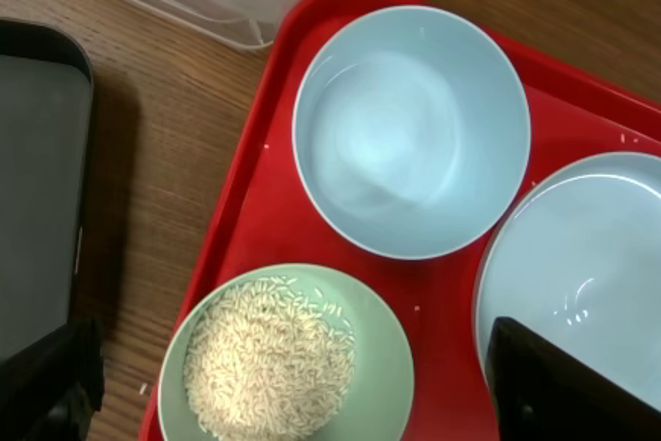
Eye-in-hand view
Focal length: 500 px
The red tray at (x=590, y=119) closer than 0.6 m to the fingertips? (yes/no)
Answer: yes
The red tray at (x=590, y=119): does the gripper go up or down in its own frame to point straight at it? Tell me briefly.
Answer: The gripper should go down.
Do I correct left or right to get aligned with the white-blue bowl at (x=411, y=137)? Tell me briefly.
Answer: That's right.
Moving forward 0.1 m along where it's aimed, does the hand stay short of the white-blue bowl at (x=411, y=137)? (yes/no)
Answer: yes
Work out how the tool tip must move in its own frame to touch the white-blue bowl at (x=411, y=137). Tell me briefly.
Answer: Shift 0.063 m right, 0.035 m down and 0.188 m forward.
